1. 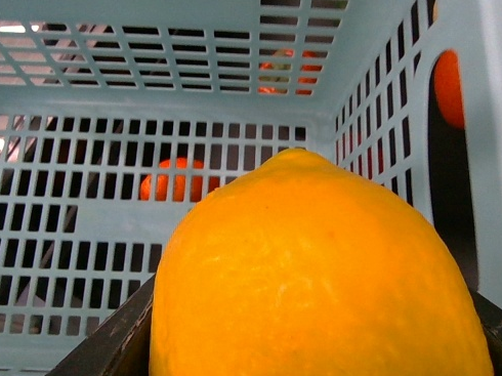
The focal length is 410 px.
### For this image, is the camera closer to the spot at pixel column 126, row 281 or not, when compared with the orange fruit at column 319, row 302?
no

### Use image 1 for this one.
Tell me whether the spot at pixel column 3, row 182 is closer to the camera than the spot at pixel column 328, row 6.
no

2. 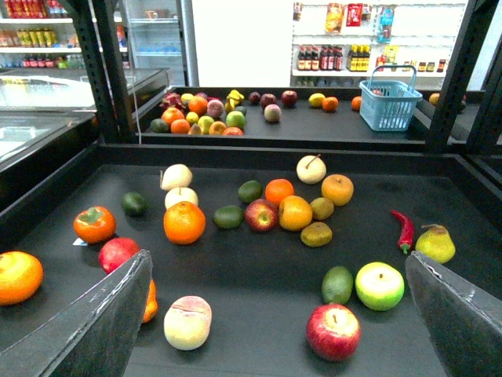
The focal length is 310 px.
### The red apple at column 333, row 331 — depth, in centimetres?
approximately 47.8 centimeters

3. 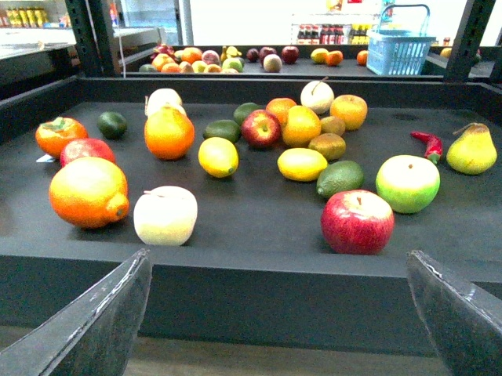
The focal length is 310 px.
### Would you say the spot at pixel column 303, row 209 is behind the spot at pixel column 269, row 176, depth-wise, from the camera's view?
no

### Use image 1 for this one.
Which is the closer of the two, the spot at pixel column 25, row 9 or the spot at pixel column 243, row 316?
the spot at pixel column 243, row 316

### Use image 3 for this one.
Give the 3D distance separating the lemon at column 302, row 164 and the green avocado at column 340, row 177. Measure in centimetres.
approximately 7.2 centimeters

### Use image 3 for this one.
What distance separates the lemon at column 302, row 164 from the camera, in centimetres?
approximately 52.3 centimeters

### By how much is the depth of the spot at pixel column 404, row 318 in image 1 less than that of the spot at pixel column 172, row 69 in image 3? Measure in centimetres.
109.8 centimeters

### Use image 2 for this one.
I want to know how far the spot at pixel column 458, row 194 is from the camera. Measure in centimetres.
approximately 92.4 centimeters

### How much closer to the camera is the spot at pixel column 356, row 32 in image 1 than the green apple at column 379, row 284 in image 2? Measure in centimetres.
30.6 centimeters

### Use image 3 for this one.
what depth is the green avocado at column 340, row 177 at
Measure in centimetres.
approximately 47.7 centimeters

